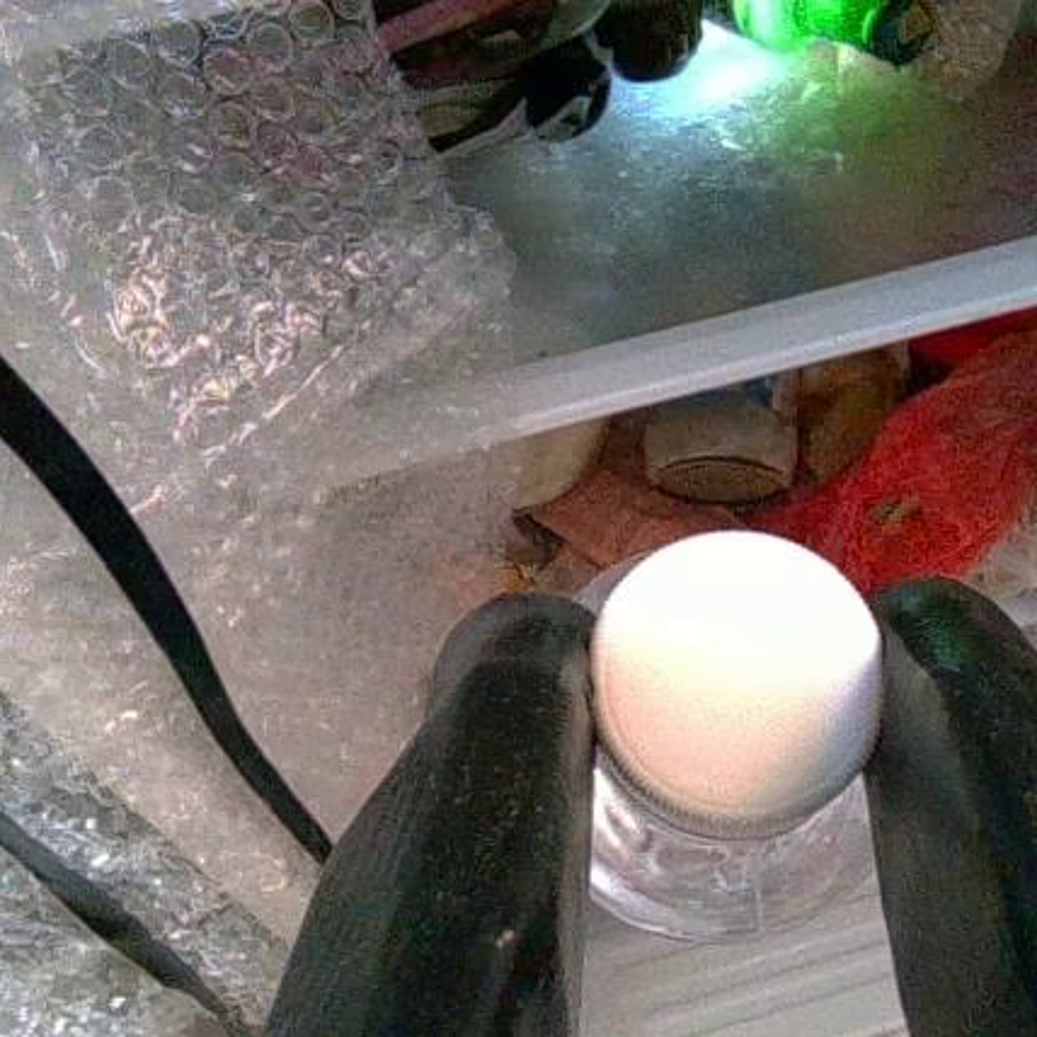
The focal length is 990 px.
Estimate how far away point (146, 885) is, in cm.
28.9
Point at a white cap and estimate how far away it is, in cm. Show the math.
Location: (732, 648)
Endpoints: (736, 531), (736, 834)
Size in pixels = 834 − 531 = 303 px
True size ≈ 2.8 cm
Distance from the camera = focal length × true size / size in pixels = 990 × 2.8 / 303 = 9.1 cm
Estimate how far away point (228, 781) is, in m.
0.30
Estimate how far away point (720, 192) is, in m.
0.46
